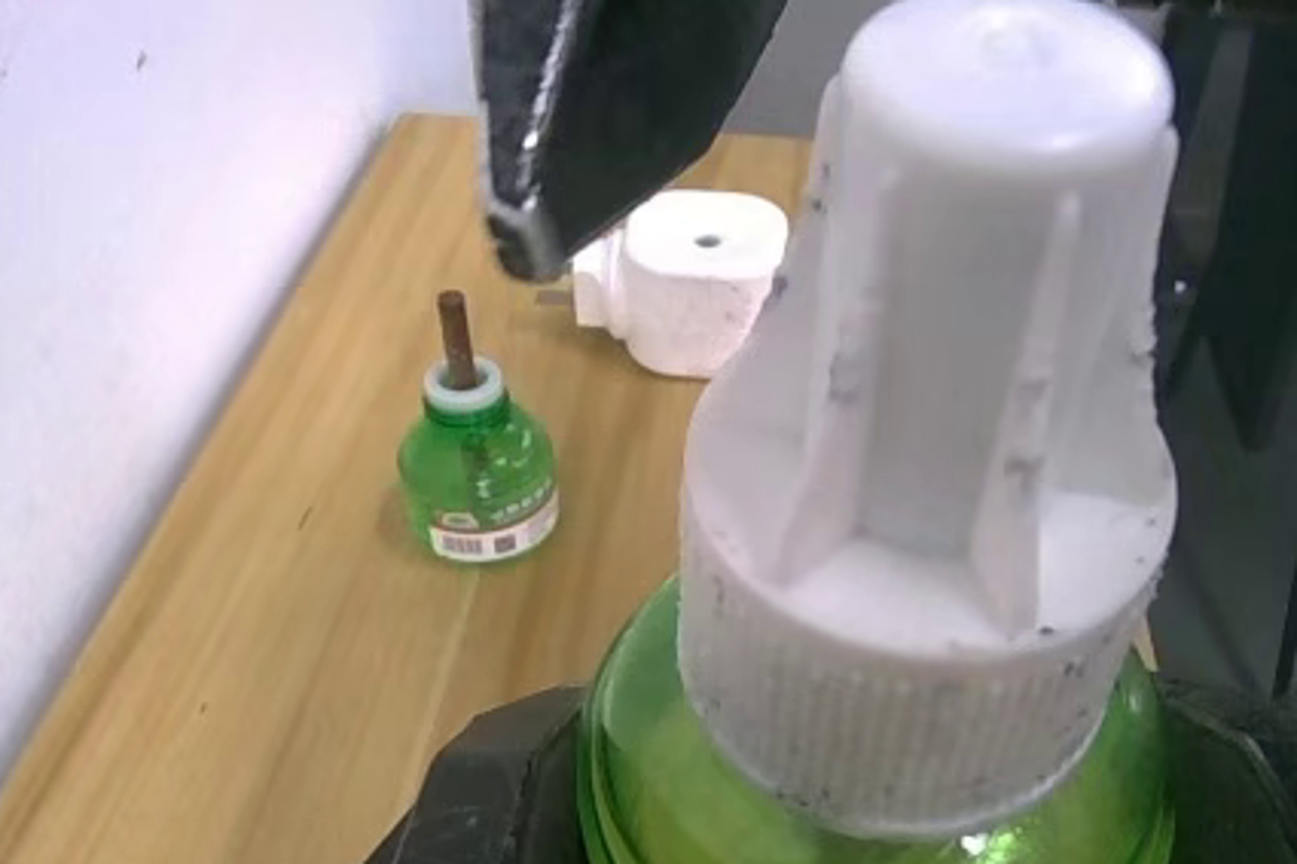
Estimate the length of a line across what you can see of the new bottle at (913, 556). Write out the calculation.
Actual size: about 2.5 cm
Edges: (680, 554), (1160, 559)
Size in pixels = sqrt((1160 - 680)^2 + (559 - 554)^2) = 480 px
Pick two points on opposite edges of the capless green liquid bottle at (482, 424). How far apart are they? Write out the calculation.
Actual size: about 3.6 cm
Edges: (403, 436), (533, 418)
Size in pixels = sqrt((533 - 403)^2 + (436 - 418)^2) = 131 px
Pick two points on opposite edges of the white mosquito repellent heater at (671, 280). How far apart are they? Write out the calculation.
Actual size: about 6.3 cm
Edges: (626, 349), (730, 194)
Size in pixels = sqrt((730 - 626)^2 + (349 - 194)^2) = 187 px
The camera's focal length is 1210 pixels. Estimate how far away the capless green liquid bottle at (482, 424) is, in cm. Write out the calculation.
Depth = focal length * actual size / size in pixels = 1210 * 3.6 / 131 = 33.3 cm
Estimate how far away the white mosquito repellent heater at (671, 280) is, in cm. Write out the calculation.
Depth = focal length * actual size / size in pixels = 1210 * 6.3 / 187 = 40.8 cm
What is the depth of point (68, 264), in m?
0.304
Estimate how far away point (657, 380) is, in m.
0.425
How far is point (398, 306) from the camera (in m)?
0.443
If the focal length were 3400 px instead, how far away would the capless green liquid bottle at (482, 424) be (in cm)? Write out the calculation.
Depth = focal length * actual size / size in pixels = 3400 * 3.6 / 131 = 93.4 cm
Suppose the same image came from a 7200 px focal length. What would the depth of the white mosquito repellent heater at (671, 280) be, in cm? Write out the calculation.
Depth = focal length * actual size / size in pixels = 7200 * 6.3 / 187 = 242.6 cm
